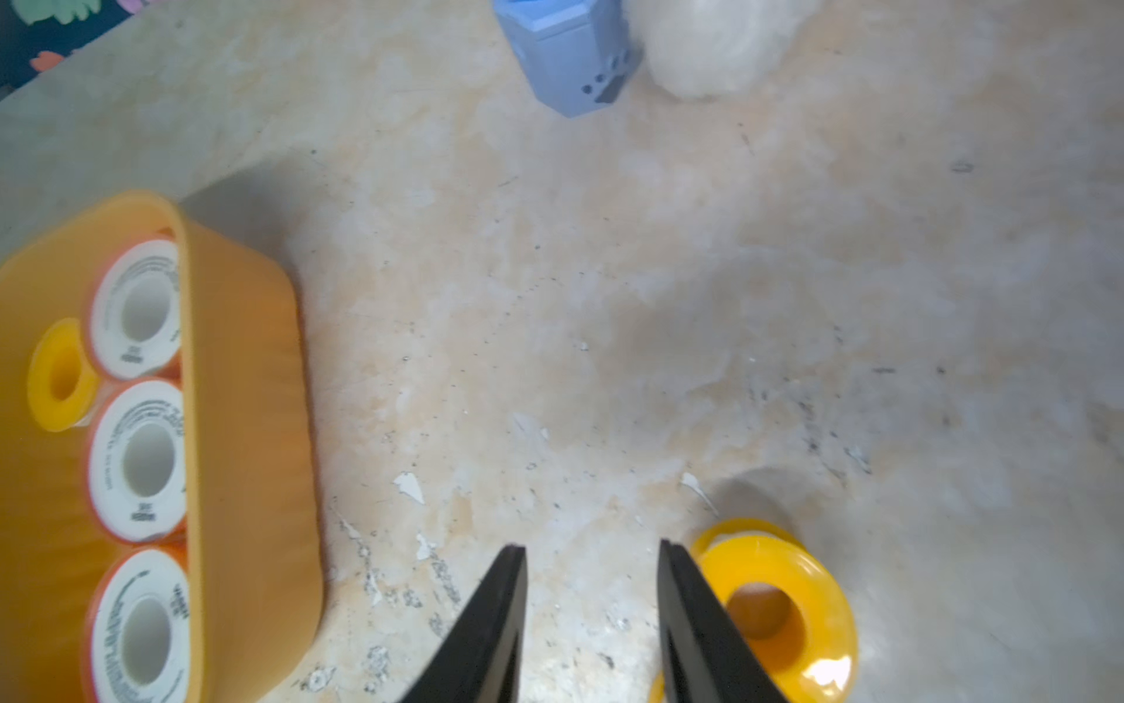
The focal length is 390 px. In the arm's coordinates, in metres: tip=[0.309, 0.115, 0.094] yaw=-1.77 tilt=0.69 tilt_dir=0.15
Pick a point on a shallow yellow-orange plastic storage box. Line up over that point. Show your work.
Shallow yellow-orange plastic storage box: pixel (252, 494)
Where the gripper would land: (629, 500)
Offset right in the picture ≈ -0.159 m
Offset up in the picture ≈ 0.001 m
Picture right, in the arm's axes = (cos(yaw), sin(yaw)) = (cos(-1.77), sin(-1.77)) = (-0.198, -0.980)
Picture up, in the arm's axes = (-sin(yaw), cos(yaw)) = (0.980, -0.198)
Move = offset right × picture right + offset up × picture up = -0.159 × (-0.198, -0.980) + 0.001 × (0.980, -0.198) = (0.032, 0.156) m
New position = tip + move = (0.309, 0.115) + (0.032, 0.156) = (0.341, 0.271) m
Distance to move = √(0.032² + 0.156²) = 0.159 m
Lined up to begin with (within 0.02 m)? 0.159 ≥ 0.02, so no
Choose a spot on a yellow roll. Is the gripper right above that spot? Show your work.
Yellow roll: pixel (805, 648)
Where the gripper would land: (629, 500)
Offset right in the picture ≈ 0.061 m
Offset up in the picture ≈ -0.037 m
Picture right, in the arm's axes = (cos(yaw), sin(yaw)) = (cos(-1.77), sin(-1.77)) = (-0.198, -0.980)
Picture up, in the arm's axes = (-sin(yaw), cos(yaw)) = (0.980, -0.198)
Move = offset right × picture right + offset up × picture up = 0.061 × (-0.198, -0.980) + (-0.037) × (0.980, -0.198) = (-0.048, -0.052) m
New position = tip + move = (0.309, 0.115) + (-0.048, -0.052) = (0.261, 0.063) m
Distance to move = √((-0.048)² + (-0.052)²) = 0.071 m
Lined up (within 0.02 m)? 0.071 ≥ 0.02, so no
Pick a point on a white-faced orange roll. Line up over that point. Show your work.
White-faced orange roll: pixel (138, 616)
Where the gripper would land: (629, 500)
Offset right in the picture ≈ -0.205 m
Offset up in the picture ≈ -0.047 m
Picture right, in the arm's axes = (cos(yaw), sin(yaw)) = (cos(-1.77), sin(-1.77)) = (-0.198, -0.980)
Picture up, in the arm's axes = (-sin(yaw), cos(yaw)) = (0.980, -0.198)
Move = offset right × picture right + offset up × picture up = -0.205 × (-0.198, -0.980) + (-0.047) × (0.980, -0.198) = (-0.005, 0.210) m
New position = tip + move = (0.309, 0.115) + (-0.005, 0.210) = (0.304, 0.325) m
Distance to move = √((-0.005)² + 0.210²) = 0.210 m
Lined up to begin with (within 0.02 m)? 0.210 ≥ 0.02, so no
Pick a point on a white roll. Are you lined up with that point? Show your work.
White roll: pixel (134, 452)
Where the gripper would land: (629, 500)
Offset right in the picture ≈ -0.227 m
Offset up in the picture ≈ 0.016 m
Picture right, in the arm's axes = (cos(yaw), sin(yaw)) = (cos(-1.77), sin(-1.77)) = (-0.198, -0.980)
Picture up, in the arm's axes = (-sin(yaw), cos(yaw)) = (0.980, -0.198)
Move = offset right × picture right + offset up × picture up = -0.227 × (-0.198, -0.980) + 0.016 × (0.980, -0.198) = (0.061, 0.219) m
New position = tip + move = (0.309, 0.115) + (0.061, 0.219) = (0.370, 0.334) m
Distance to move = √(0.061² + 0.219²) = 0.227 m
Lined up (within 0.02 m)? 0.227 ≥ 0.02, so no
